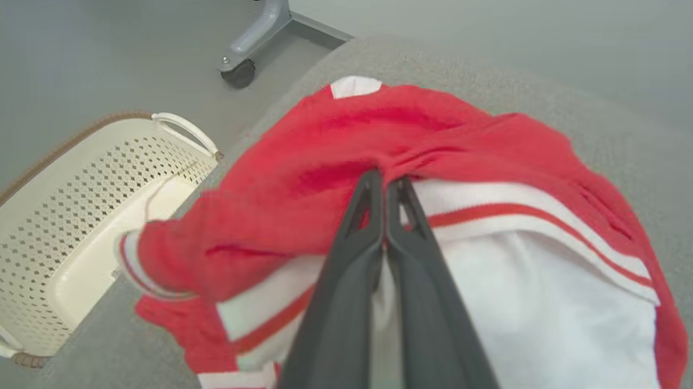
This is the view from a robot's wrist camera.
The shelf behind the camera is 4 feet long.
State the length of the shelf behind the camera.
4 feet
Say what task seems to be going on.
The gripper seems to be handling a piece of clothing, perhaps to fold it or put it in the basket.
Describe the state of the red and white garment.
It is crumpled and bunched up.
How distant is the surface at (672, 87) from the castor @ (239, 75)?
Roughly 772 mm
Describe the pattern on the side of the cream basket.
It is covered in rows of small holes.
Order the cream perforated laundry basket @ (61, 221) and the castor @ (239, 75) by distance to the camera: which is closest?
The cream perforated laundry basket
